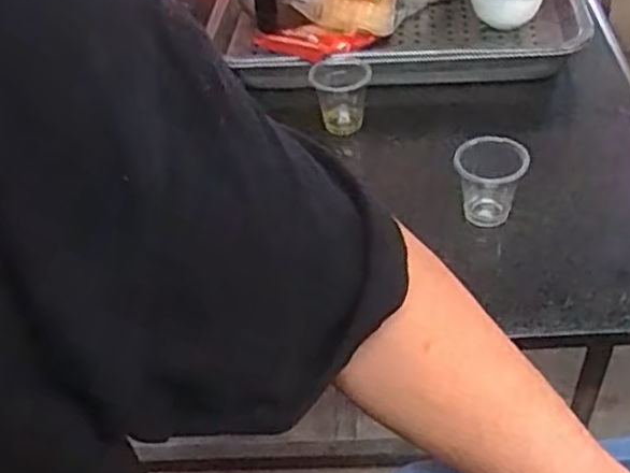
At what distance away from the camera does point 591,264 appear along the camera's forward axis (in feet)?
1.70

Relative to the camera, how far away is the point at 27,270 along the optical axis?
0.20 metres

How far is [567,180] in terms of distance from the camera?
57.3cm

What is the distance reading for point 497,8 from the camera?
0.68 metres

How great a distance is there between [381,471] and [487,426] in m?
0.72

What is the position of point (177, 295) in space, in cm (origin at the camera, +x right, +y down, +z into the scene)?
(-4.0, 1.7, 21.5)

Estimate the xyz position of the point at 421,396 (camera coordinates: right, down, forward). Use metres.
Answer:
(0.045, 0.067, 0.304)

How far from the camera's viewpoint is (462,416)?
303 millimetres

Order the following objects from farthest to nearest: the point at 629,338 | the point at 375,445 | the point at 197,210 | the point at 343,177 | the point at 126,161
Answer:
1. the point at 375,445
2. the point at 629,338
3. the point at 343,177
4. the point at 197,210
5. the point at 126,161

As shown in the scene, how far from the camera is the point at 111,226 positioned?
194 mm

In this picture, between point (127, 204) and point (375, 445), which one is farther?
point (375, 445)

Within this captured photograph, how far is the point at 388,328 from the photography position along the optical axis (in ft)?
1.00

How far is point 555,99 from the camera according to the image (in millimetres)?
672

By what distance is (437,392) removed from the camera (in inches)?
11.93

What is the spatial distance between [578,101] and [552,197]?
145 millimetres

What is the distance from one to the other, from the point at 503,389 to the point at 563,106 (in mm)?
425

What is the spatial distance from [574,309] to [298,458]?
1.594 feet

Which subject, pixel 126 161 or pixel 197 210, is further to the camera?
pixel 197 210

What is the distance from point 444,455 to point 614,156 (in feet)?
1.17

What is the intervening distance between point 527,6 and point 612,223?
0.763 feet

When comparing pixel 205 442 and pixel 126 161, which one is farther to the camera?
pixel 205 442

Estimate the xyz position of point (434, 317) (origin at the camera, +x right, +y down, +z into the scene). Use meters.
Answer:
(0.051, 0.035, 0.309)

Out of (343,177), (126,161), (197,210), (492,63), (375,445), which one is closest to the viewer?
(126,161)
